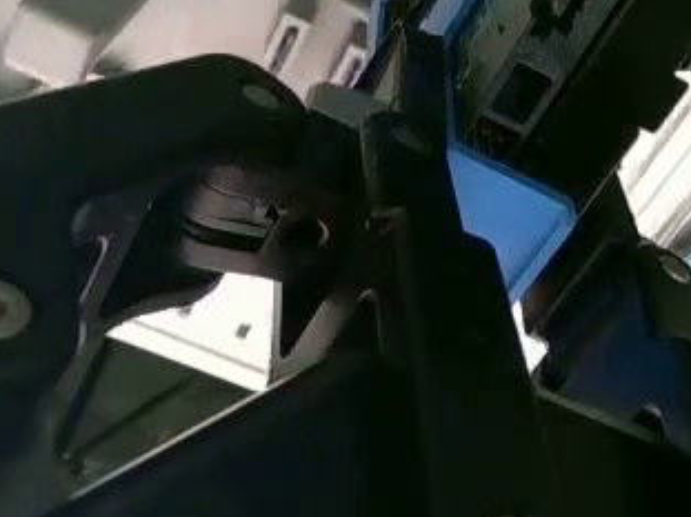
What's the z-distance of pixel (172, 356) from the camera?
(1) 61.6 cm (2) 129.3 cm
(1) 61.6 cm
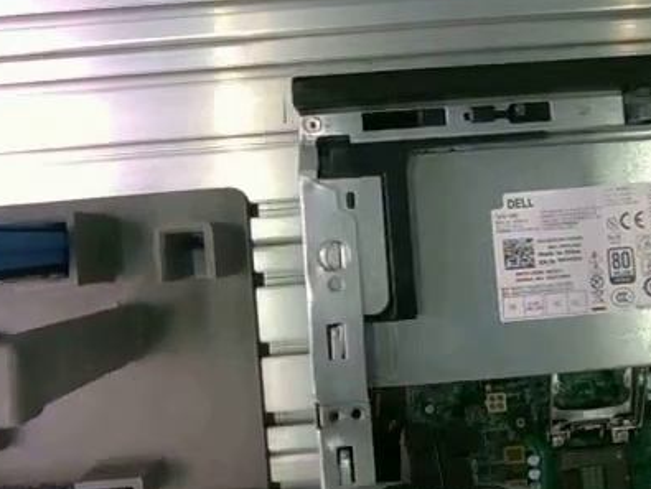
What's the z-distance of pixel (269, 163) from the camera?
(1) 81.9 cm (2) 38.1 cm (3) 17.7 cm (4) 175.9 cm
(2) 38.1 cm
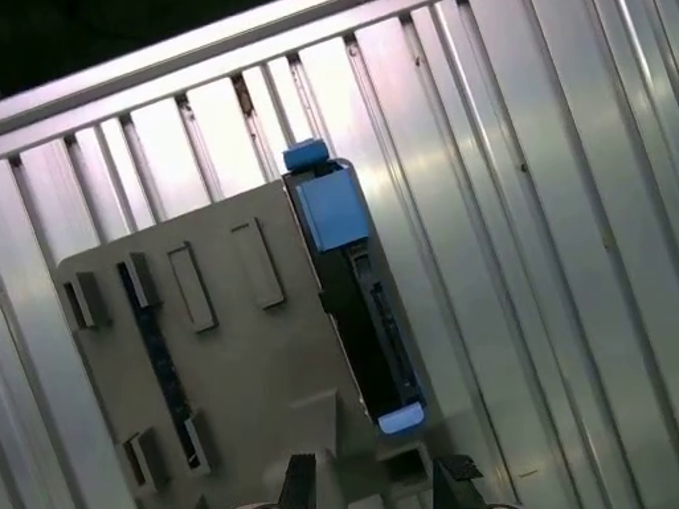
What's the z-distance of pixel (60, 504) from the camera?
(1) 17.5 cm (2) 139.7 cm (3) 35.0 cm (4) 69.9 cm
(3) 35.0 cm
